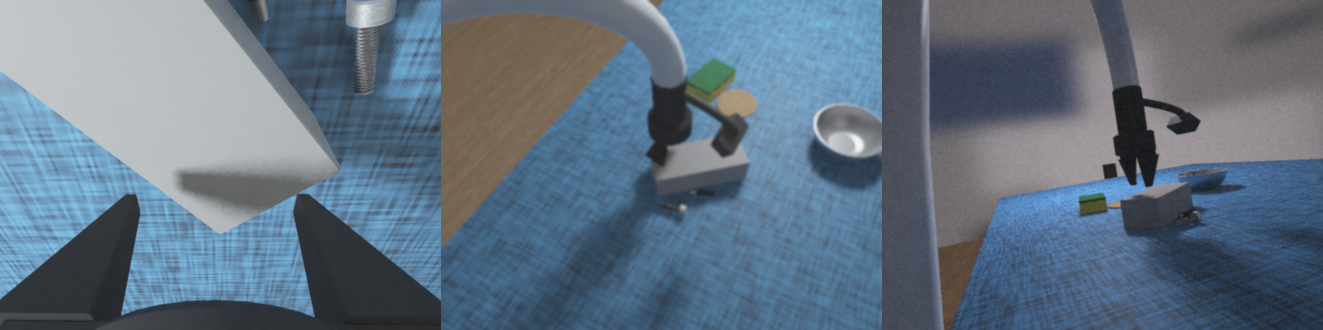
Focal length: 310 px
The box near 159,93 and the bolt near 367,38: which is further from the camera? The bolt.
The spot at 214,281 and the spot at 169,201: which is further from the camera? The spot at 214,281.
The spot at 250,289 and the spot at 156,208: which is further from the camera? The spot at 250,289.
The spot at 101,168 and the spot at 179,22: which is further from the camera? The spot at 101,168.
What is the depth value of the spot at 381,16? I need it in centimeters. 13.0 cm.
Please compute the straight-line distance between the bolt near 367,38 and the spot at 101,168. I need it in centimeters. 16.7 cm.
